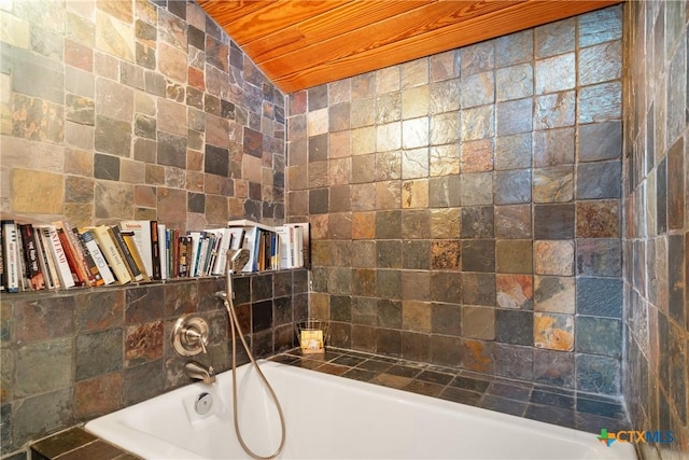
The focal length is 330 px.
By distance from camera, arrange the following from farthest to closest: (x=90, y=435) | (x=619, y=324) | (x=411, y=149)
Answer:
(x=411, y=149) → (x=619, y=324) → (x=90, y=435)

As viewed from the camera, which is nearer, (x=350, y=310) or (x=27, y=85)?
(x=27, y=85)

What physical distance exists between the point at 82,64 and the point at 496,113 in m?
1.63

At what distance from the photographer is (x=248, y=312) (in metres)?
1.57

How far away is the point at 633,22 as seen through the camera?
105cm

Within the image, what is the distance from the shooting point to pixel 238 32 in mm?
1715

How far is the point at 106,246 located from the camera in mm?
1135

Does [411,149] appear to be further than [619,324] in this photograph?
Yes

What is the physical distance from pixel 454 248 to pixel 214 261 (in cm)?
109

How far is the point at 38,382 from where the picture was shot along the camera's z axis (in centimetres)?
94

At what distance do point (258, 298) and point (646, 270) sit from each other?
4.71ft

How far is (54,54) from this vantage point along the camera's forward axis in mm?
1145

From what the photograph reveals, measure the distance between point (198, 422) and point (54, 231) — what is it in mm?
833

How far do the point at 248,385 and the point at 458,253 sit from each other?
1.10m

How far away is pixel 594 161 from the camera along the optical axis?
128 centimetres

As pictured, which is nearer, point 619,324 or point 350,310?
point 619,324

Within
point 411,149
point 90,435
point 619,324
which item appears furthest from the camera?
point 411,149

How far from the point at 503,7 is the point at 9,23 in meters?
1.72

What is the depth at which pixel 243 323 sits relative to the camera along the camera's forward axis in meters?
1.54

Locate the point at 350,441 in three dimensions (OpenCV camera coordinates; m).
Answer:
(0.02, 0.81, 1.28)

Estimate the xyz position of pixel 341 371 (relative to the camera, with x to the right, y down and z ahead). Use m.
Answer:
(-0.01, 0.63, 1.49)

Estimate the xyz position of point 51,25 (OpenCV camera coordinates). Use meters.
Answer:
(-1.00, -0.70, 1.14)

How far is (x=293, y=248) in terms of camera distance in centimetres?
184
